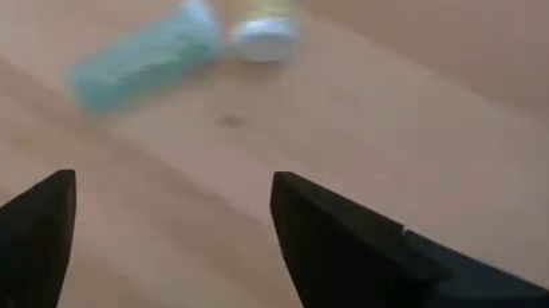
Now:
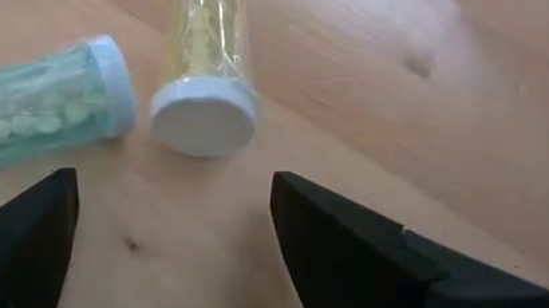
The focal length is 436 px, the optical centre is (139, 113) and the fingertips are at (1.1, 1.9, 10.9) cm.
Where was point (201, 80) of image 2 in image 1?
[259, 21]
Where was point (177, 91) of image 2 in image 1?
[244, 29]
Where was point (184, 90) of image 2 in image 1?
[248, 28]
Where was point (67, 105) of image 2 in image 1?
[180, 45]
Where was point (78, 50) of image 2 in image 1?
[182, 13]
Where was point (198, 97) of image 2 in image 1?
[258, 32]
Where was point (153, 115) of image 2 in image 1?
[232, 42]
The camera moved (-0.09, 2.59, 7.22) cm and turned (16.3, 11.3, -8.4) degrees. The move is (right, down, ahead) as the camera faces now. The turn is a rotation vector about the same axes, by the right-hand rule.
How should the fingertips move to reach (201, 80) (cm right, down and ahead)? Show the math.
In image 1: (259, 21)
Lens distortion: small
Without the rotation = (259, 21) rotated by (-16.3, -11.3, 8.4) degrees = (171, 159)
Disparity in y = 159 − 80 = 79 px
Pixels from centre = 159 − 113 = 46 px
Depth = (focal length × move down − pixels from centre × move ahead) / disparity = (436 × 2.59 − 46 × 7.22) / 79 = (1129.24 − 332.12) / 79 = 797.12 / 79 = 10.1 cm
Right of the camera = (x − centre x) × depth / focal length = (201 − 139) × 10.1 / 436 = 1.4 cm
Down from the camera = (y − centre y) × depth / focal length = (80 − 113) × 10.1 / 436 = -0.8 cm
From the fingertips = (right, down, depth) − fingertips = (1.4, -0.8, 10.1) − (1.1, 1.9, 10.9) = (0.3, -2.7, -0.8) cm
Between the fingers? no
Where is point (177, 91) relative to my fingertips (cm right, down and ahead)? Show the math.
In image 1: (244, 29)
Lens distortion: small
Without the rotation = (244, 29) rotated by (-16.3, -11.3, 8.4) degrees = (157, 164)
Disparity in y = 164 − 91 = 73 px
Pixels from centre = 164 − 113 = 51 px
Depth = (focal length × move down − pixels from centre × move ahead) / disparity = (436 × 2.59 − 51 × 7.22) / 73 = (1129.24 − 368.22) / 73 = 761.02 / 73 = 10.4 cm
Right of the camera = (x − centre x) × depth / focal length = (177 − 139) × 10.4 / 436 = 0.9 cm
Down from the camera = (y − centre y) × depth / focal length = (91 − 113) × 10.4 / 436 = -0.5 cm
From the fingertips = (right, down, depth) − fingertips = (0.9, -0.5, 10.4) − (1.1, 1.9, 10.9) = (-0.2, -2.4, -0.5) cm
Between the fingers? no
